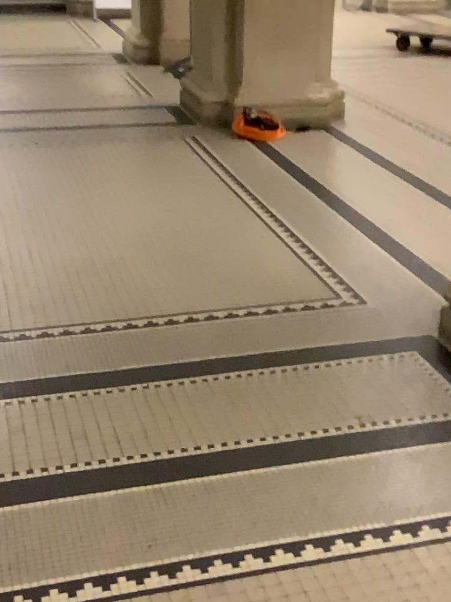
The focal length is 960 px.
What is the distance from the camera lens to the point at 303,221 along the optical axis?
4.74 m

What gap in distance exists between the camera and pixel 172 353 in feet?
11.1

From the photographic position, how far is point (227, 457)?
2749 millimetres

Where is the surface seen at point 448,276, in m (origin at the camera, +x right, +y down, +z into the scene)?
(0.97, -0.11, 4.18)

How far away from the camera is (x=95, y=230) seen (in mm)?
4604

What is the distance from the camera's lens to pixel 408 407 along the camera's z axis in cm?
303

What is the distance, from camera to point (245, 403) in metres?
3.05

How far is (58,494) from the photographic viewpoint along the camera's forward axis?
2.58 meters

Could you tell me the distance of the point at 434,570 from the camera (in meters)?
2.29

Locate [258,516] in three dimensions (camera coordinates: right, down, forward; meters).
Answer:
(0.09, 0.56, 2.50)

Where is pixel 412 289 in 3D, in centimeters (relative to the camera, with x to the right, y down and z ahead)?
(78, -5, 398)

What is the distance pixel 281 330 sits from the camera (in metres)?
3.56
